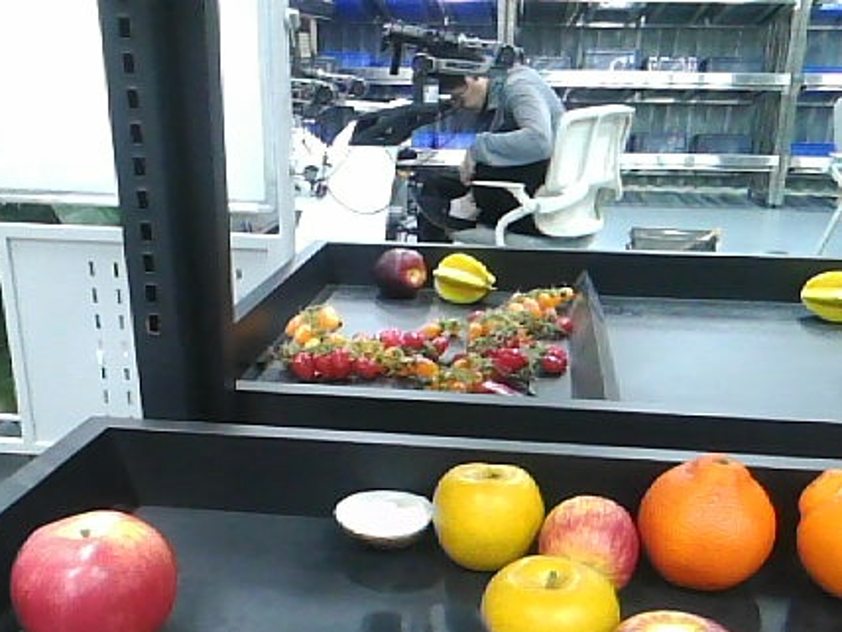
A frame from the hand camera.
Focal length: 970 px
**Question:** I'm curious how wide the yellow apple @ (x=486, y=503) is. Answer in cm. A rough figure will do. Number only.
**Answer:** 8

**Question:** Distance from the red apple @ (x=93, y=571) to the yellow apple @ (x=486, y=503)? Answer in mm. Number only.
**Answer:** 269

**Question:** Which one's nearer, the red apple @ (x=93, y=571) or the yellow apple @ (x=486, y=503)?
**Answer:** red apple

